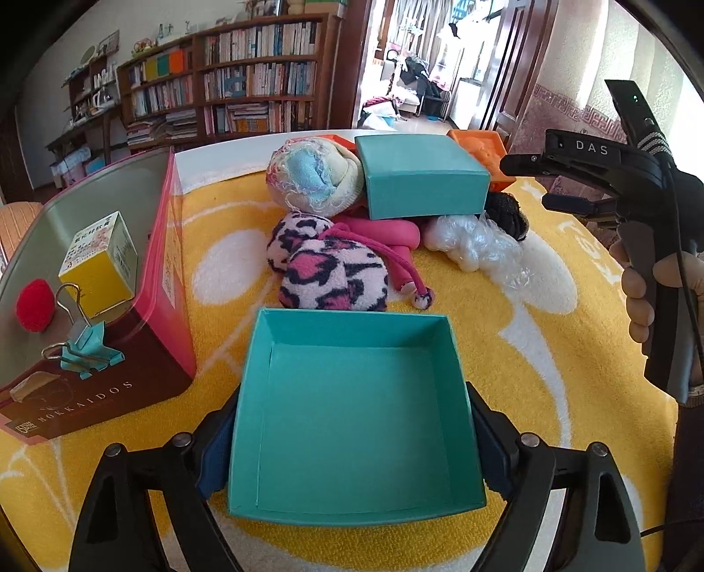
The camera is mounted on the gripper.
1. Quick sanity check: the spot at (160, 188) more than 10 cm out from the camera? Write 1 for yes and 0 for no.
1
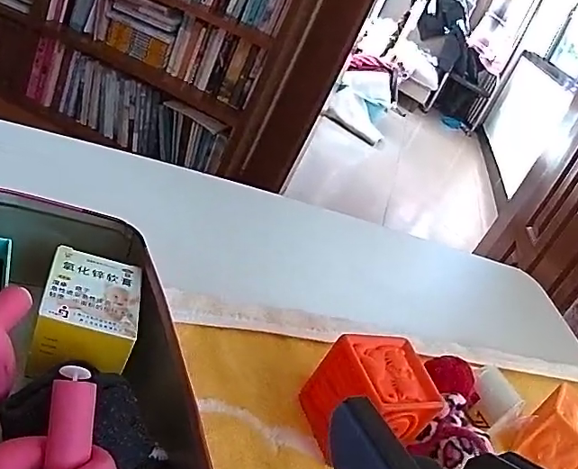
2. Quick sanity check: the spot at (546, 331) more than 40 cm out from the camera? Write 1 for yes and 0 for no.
1
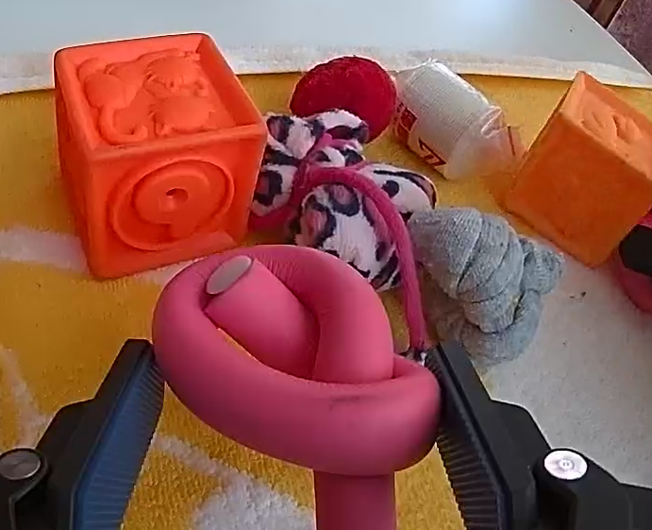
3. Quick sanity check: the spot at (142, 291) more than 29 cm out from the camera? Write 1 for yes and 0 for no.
0
